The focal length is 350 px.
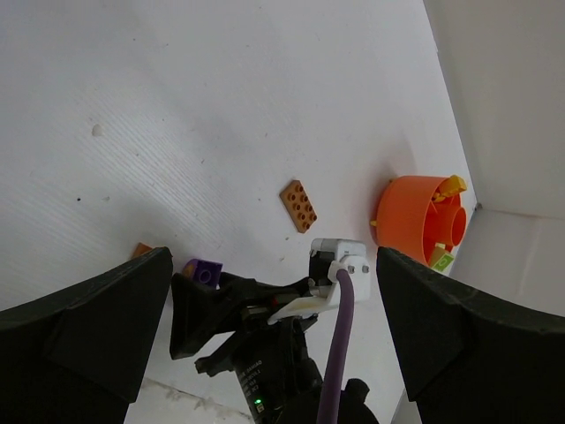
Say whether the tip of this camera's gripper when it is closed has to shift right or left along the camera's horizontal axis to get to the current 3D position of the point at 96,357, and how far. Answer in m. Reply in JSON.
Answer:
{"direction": "left", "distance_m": 0.045}

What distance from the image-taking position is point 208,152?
0.342 meters

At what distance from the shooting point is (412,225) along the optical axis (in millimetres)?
507

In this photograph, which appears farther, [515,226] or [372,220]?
[515,226]

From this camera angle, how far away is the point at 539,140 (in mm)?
740

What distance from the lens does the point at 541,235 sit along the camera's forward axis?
0.901 meters

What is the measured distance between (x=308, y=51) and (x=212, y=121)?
166mm

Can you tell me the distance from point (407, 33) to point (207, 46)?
39.9 centimetres

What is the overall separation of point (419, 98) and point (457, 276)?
0.548 metres

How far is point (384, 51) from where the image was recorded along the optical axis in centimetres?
53.1

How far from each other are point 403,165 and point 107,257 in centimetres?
50.9

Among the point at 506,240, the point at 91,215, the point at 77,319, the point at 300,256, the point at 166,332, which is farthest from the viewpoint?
the point at 506,240

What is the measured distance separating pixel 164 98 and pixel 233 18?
0.113 metres

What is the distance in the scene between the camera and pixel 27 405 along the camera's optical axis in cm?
7.0

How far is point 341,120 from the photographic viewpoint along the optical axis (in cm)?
48.0

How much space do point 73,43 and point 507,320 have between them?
0.308 meters

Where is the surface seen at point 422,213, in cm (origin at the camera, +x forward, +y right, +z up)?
(49.7, 19.8, 0.5)

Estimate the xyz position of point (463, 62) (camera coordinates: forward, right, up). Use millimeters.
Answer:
(684, 358, 309)

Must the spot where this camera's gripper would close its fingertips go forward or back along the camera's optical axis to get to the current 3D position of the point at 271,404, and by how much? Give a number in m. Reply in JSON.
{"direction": "forward", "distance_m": 0.081}

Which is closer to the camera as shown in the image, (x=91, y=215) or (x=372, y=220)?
(x=91, y=215)

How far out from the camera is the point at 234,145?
362 mm

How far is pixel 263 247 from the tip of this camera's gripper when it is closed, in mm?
265

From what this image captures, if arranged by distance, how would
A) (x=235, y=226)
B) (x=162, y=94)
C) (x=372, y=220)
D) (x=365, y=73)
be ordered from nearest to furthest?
(x=162, y=94) → (x=235, y=226) → (x=365, y=73) → (x=372, y=220)

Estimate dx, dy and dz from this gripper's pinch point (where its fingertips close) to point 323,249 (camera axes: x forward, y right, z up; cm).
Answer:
(8.1, 3.2, -0.5)

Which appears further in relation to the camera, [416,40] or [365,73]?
[416,40]

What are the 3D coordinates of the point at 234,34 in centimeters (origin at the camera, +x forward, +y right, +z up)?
(34.3, -5.1, 18.2)

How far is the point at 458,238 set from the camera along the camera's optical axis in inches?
21.71
